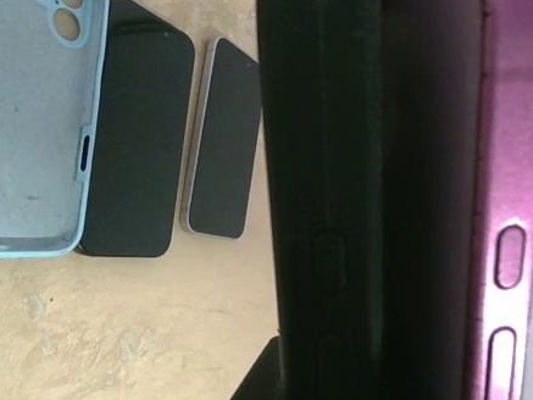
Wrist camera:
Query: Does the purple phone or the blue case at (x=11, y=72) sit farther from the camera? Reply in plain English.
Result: In terms of distance to the camera, between the purple phone and the blue case at (x=11, y=72) the larger belongs to the blue case.
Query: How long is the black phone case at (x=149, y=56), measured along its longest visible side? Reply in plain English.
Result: End to end, the black phone case at (x=149, y=56) spans about 14.6 centimetres.
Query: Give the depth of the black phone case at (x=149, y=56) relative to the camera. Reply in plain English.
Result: The distance between the lens and the black phone case at (x=149, y=56) is 28.7 centimetres.
